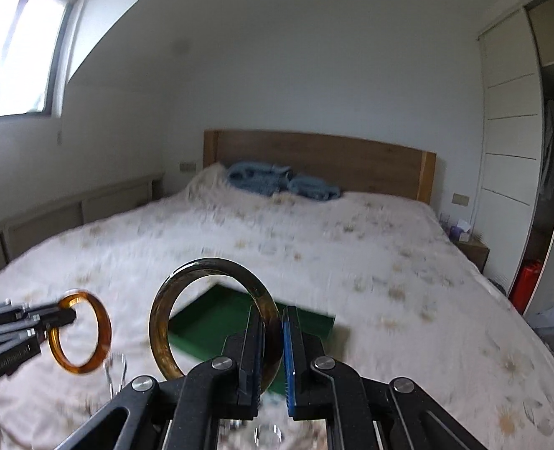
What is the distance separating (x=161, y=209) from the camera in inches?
52.37

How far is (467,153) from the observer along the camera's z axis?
162.8 centimetres

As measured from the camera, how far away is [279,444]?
258mm

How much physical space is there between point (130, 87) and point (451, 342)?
7.543 ft

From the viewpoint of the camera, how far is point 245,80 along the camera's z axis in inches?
74.65

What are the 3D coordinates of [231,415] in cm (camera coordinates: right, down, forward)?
(-1.3, 5.5, 5.9)

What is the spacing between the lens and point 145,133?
1875mm

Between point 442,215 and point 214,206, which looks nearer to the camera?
point 214,206

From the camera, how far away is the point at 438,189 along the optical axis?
5.873 ft

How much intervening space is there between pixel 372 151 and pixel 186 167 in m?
1.578

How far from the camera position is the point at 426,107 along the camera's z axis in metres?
1.634

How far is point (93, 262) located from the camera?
0.685 meters

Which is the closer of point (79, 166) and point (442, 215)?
point (79, 166)

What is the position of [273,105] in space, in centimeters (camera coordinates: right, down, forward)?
(-2.9, -95.3, 190.7)

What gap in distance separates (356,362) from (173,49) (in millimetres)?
2551

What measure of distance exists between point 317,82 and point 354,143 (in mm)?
571

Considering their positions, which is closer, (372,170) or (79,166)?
(79,166)

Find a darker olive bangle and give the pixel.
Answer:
(167,316)
